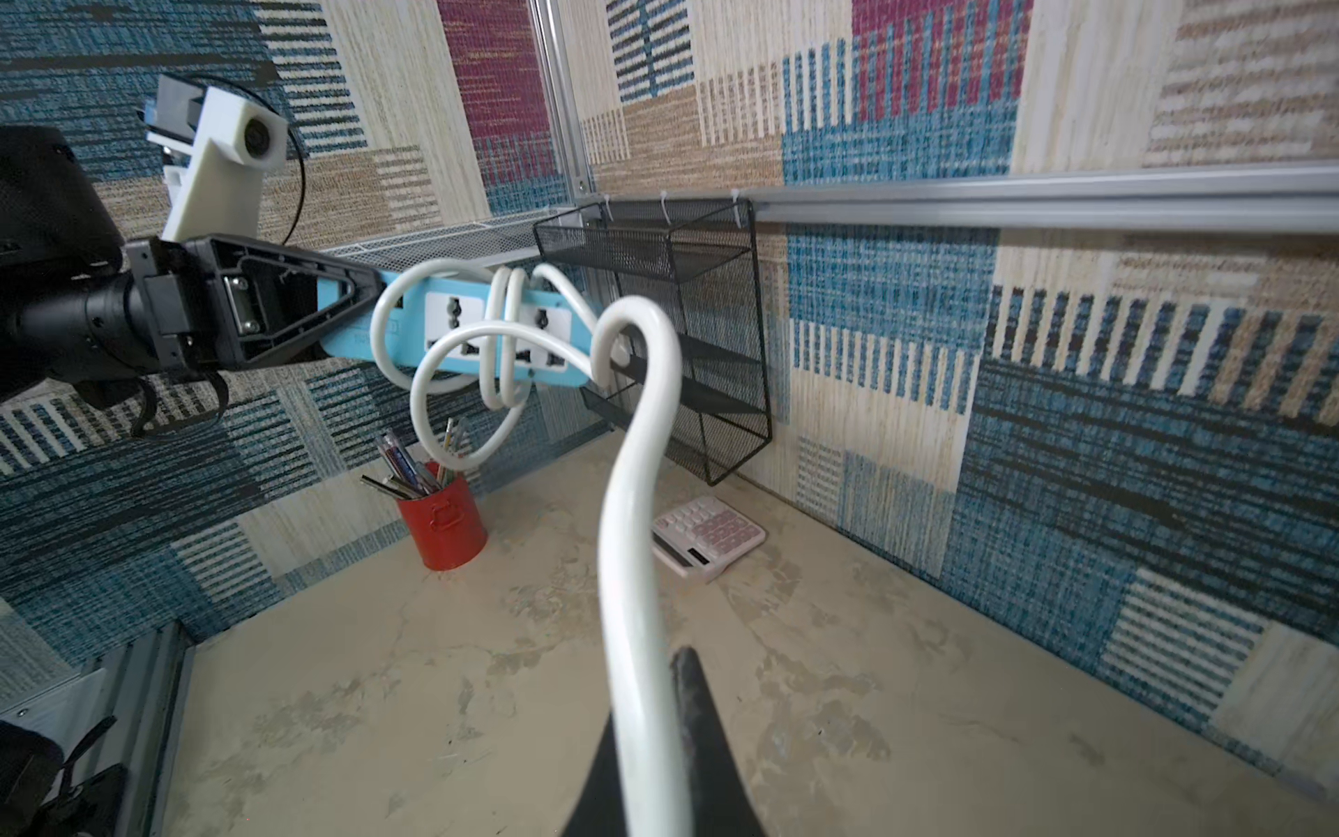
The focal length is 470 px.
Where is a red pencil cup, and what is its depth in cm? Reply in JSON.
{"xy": [443, 521], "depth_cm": 63.2}
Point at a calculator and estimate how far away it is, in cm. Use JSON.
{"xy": [704, 533], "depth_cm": 61.7}
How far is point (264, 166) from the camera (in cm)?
27.5
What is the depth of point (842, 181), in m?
0.468
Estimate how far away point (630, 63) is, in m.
0.623
